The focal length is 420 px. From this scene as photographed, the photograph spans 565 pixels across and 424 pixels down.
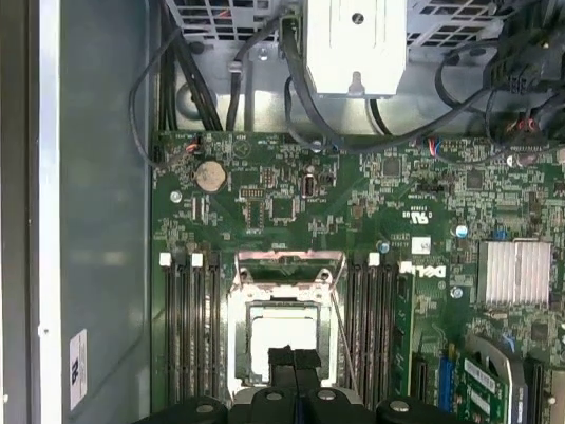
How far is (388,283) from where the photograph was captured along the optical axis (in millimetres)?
293

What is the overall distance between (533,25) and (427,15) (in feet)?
0.182

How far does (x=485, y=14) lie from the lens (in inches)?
9.38

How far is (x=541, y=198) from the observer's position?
0.978ft

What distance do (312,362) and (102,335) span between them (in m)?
0.118

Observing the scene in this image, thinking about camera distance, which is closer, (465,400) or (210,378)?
(465,400)

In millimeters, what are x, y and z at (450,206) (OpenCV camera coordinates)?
(118, -4, 296)

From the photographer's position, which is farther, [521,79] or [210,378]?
[210,378]

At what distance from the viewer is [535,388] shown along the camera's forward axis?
303mm

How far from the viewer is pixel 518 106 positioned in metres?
0.294

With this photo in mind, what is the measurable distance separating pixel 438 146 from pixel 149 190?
0.658ft

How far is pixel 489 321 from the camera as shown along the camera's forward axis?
0.990 ft

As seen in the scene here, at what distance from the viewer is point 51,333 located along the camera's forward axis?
0.137m

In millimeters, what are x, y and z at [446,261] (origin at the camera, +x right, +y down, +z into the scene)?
(115, 35, 298)

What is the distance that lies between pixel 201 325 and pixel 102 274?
10.2 cm

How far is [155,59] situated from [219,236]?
0.121 metres

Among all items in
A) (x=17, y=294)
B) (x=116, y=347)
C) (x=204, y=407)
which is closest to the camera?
(x=204, y=407)

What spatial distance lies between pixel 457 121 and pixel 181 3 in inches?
8.04

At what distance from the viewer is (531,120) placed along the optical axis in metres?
0.285

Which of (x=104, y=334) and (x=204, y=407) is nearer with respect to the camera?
(x=204, y=407)

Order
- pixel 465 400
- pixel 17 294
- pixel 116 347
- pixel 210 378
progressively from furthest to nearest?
pixel 210 378 → pixel 465 400 → pixel 116 347 → pixel 17 294

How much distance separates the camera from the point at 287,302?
0.946ft

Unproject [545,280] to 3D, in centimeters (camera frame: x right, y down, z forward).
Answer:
(18.1, 4.7, 29.1)
